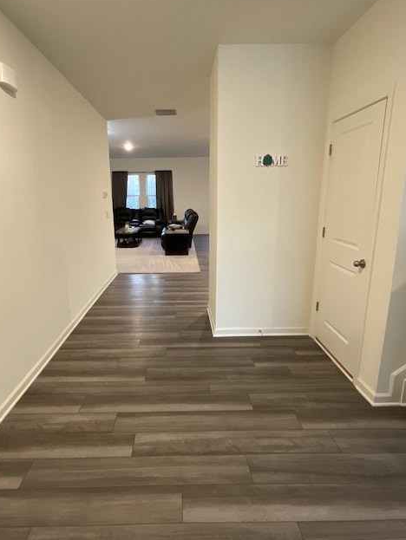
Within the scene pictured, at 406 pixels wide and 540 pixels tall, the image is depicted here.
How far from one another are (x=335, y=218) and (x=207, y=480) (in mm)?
2077

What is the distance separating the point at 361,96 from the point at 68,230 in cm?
277

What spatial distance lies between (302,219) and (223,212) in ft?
2.44

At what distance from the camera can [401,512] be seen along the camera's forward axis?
4.47 ft

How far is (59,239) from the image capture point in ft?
8.55

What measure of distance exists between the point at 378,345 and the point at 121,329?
2.27 meters

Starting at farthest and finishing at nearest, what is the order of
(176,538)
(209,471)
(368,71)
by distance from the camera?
(368,71) → (209,471) → (176,538)

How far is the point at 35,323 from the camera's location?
219 centimetres

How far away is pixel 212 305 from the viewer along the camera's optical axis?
315 centimetres

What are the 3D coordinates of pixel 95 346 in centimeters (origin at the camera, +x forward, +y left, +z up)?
(262, 103, -72)

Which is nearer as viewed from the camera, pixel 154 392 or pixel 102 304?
pixel 154 392

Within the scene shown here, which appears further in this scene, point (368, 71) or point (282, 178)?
point (282, 178)

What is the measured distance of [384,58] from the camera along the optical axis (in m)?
1.79

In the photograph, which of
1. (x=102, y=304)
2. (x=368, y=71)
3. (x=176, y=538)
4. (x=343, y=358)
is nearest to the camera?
(x=176, y=538)

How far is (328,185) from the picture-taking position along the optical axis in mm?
2511

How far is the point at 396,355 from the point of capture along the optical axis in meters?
1.96

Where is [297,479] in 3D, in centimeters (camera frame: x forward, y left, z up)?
(148, -46, -104)

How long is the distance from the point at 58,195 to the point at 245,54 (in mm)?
2062

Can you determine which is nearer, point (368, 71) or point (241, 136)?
point (368, 71)

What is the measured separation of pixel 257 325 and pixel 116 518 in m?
1.95

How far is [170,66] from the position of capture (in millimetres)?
2564

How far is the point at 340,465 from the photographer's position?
1568mm

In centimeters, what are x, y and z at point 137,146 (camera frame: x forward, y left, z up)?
(742, 181, 337)
